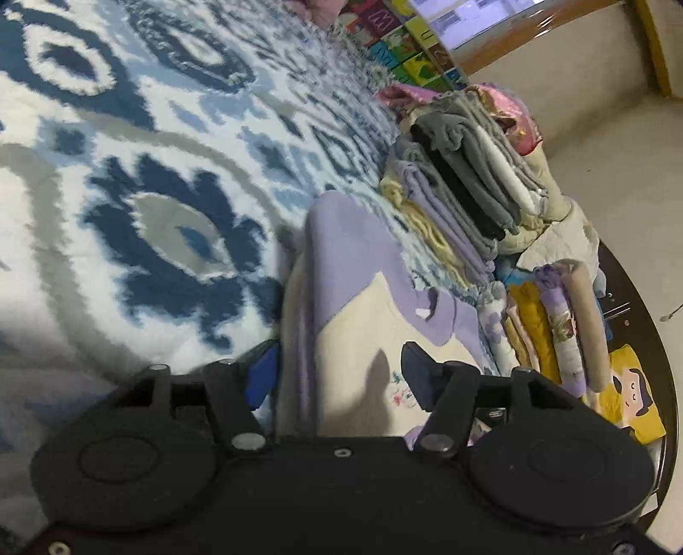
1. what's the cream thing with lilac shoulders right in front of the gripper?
a folded kids' top
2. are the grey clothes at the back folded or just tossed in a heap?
they're folded and stacked in a pile.
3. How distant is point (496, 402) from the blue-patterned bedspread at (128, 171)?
Around 0.176 m.
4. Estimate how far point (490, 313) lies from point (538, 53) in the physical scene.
Around 1.723 m.
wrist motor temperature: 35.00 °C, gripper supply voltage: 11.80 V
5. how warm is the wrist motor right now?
35.00 °C
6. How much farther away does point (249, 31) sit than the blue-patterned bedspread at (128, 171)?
Around 0.238 m.
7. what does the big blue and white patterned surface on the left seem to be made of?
fabric
